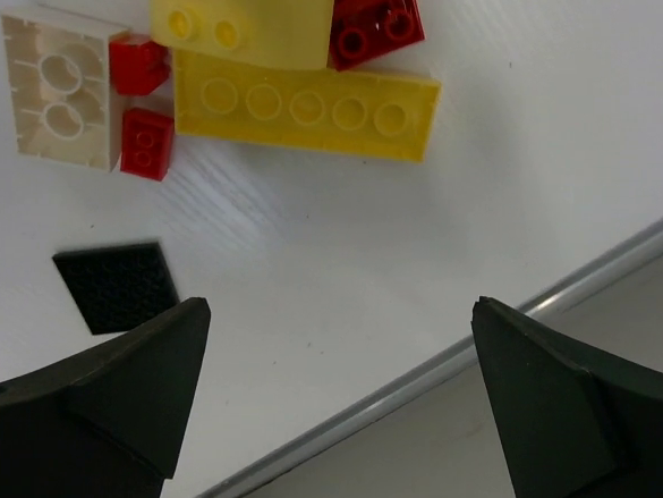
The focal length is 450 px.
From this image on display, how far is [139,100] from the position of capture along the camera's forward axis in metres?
0.17

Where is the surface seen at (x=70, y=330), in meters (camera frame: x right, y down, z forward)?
(-0.132, 0.041, 0.229)

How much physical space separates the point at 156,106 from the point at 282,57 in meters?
0.06

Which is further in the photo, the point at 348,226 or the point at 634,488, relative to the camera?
the point at 348,226

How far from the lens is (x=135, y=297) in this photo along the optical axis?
0.22 m

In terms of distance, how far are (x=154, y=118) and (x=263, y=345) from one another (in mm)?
128

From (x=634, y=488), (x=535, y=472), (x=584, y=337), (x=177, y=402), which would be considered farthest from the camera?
(x=584, y=337)

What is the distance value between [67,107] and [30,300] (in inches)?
4.46

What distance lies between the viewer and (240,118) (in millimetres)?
165

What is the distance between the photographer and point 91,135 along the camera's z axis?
156mm

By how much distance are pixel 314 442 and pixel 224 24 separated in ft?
0.82

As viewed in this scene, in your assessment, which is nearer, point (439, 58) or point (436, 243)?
point (439, 58)

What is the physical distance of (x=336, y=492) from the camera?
328mm

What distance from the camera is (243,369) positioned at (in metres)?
0.25

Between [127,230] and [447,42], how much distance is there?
15.5 centimetres

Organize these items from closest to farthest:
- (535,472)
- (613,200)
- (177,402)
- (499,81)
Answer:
1. (535,472)
2. (177,402)
3. (499,81)
4. (613,200)

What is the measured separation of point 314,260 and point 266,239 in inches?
0.97

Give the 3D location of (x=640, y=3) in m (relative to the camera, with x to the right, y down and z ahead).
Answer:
(0.115, -0.091, 0.160)

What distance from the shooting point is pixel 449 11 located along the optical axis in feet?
0.52

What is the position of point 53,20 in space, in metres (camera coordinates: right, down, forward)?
(-0.087, -0.071, 0.140)

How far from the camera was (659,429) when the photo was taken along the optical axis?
0.06m

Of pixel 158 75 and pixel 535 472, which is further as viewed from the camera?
pixel 158 75

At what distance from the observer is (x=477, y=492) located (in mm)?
261
